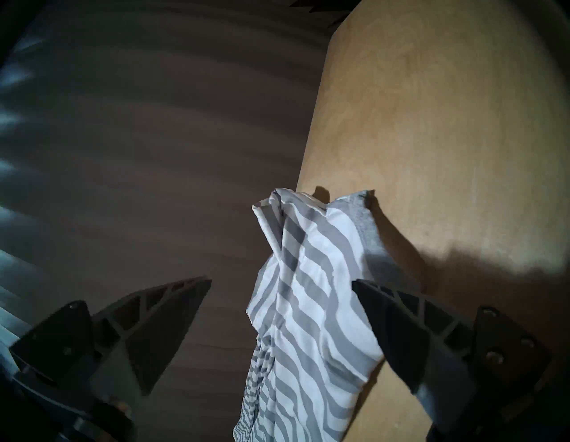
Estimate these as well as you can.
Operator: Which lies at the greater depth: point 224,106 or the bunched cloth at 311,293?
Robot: point 224,106
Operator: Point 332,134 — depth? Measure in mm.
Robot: 279 millimetres, roughly.
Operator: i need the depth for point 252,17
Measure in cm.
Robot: 72.3 centimetres, roughly.
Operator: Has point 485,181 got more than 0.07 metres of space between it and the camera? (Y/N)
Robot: Y
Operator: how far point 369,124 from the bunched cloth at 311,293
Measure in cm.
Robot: Roughly 17.5 centimetres.
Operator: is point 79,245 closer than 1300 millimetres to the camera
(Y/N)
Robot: Y
